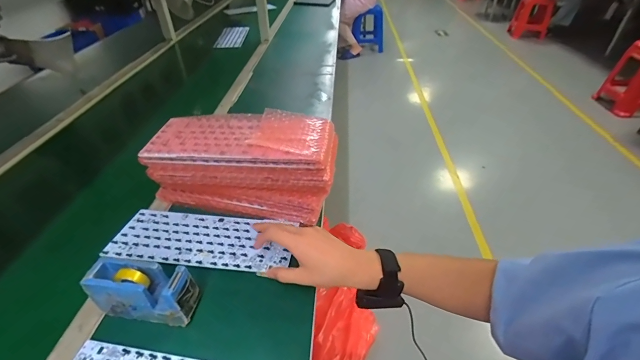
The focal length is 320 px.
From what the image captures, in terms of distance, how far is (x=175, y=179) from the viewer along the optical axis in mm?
565

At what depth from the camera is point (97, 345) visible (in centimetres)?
42.8

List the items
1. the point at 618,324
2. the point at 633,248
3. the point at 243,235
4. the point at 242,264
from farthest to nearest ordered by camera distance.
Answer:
the point at 243,235, the point at 242,264, the point at 633,248, the point at 618,324

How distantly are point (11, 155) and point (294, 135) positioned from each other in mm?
768

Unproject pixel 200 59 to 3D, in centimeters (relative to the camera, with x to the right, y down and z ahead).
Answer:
(-69.5, -69.8, 187.1)

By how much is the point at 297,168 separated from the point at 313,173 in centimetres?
2.7

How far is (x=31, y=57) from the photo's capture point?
958 millimetres

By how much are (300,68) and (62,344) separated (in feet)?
3.531

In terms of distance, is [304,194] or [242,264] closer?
[242,264]

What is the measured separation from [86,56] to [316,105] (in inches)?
36.94

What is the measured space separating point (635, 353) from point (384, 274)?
275 mm

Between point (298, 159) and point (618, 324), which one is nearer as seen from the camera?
point (618, 324)

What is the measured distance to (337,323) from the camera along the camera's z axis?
1070 millimetres

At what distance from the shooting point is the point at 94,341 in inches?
16.95

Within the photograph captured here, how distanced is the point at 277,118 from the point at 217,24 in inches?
58.64

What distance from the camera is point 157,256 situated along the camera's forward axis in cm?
52.2

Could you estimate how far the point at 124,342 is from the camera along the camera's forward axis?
0.435 metres

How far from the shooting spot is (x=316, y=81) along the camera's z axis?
43.39 inches

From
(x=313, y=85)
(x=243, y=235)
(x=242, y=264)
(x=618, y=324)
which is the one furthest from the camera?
(x=313, y=85)

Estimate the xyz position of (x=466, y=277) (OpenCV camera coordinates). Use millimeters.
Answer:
(207, 137, 452)

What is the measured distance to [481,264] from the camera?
18.09 inches

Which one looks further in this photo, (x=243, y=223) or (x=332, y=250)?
(x=243, y=223)

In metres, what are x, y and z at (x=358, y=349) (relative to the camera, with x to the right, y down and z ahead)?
(0.125, 0.552, 1.045)
